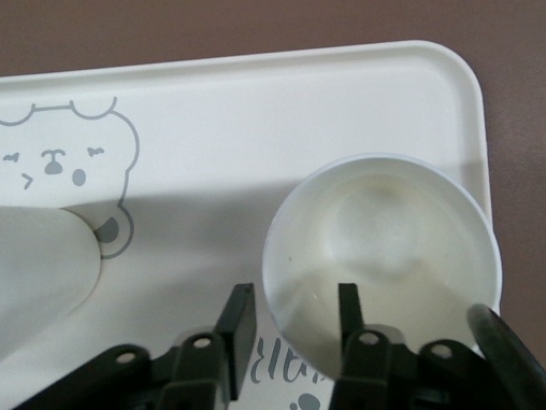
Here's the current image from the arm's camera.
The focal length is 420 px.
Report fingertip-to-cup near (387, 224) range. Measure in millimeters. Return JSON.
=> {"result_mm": 66}
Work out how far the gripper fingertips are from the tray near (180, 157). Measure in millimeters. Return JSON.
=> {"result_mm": 111}
